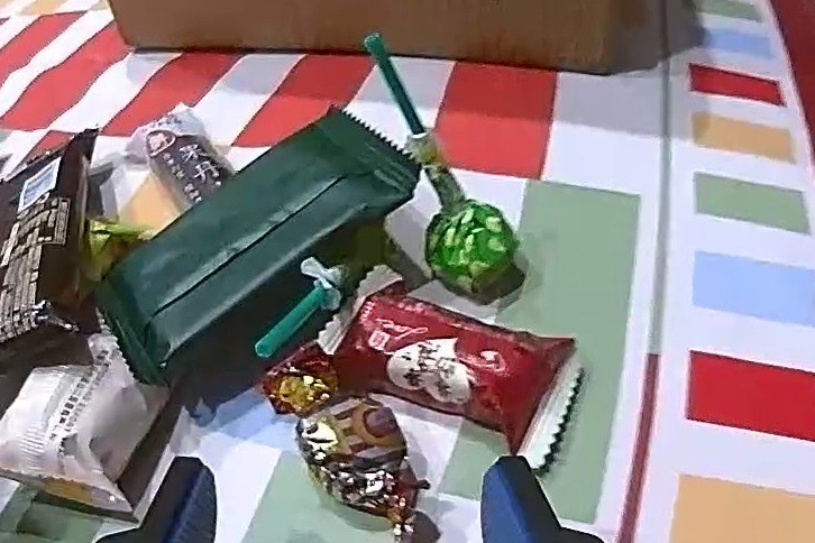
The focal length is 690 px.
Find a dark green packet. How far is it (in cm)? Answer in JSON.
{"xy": [191, 296], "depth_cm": 17.5}
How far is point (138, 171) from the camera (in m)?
0.26
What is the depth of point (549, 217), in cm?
21.0
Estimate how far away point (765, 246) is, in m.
0.19
